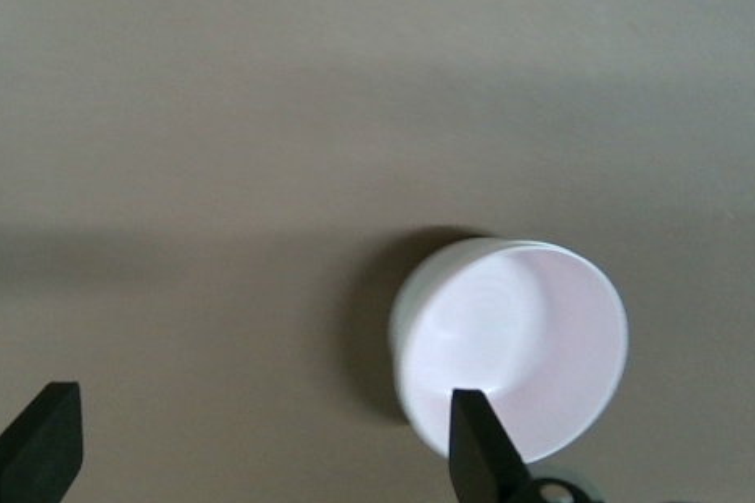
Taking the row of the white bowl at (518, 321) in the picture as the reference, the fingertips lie below it.
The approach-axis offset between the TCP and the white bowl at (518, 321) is 6.8in.
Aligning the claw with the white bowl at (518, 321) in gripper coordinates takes 4.9in right and 1.0in down.
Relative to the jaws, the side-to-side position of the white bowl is 4.9in right.
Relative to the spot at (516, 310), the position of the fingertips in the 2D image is lower.
